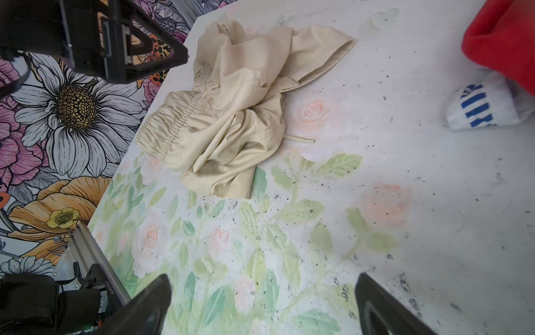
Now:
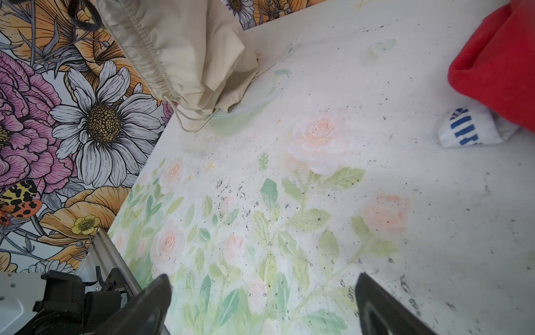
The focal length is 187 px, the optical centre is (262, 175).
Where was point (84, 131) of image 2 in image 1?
[53, 116]
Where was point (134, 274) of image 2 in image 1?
[115, 271]
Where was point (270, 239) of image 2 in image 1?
[258, 233]
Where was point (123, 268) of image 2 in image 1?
[104, 263]
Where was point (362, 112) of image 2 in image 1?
[359, 92]
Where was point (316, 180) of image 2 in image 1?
[309, 168]
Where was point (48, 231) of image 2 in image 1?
[20, 226]
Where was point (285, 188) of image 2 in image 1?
[275, 177]
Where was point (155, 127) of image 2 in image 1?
[136, 111]
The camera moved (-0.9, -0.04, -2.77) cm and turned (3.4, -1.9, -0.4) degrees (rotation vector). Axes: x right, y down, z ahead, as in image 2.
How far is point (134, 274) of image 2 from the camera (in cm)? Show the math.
In image 1: (115, 271)
Lens distortion: small, but non-square pixels can throw off triangulation
Estimated depth ≈ 41.0 cm
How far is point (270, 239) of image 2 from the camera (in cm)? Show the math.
In image 1: (258, 233)
Lens distortion: small
With the camera's turn undone = (258, 233) rotated by (-3.4, 1.9, 0.4) degrees = (264, 245)
Parallax in x = 264 − 270 = -6 px, too small to triangulate
Estimated depth ≈ 27.6 cm
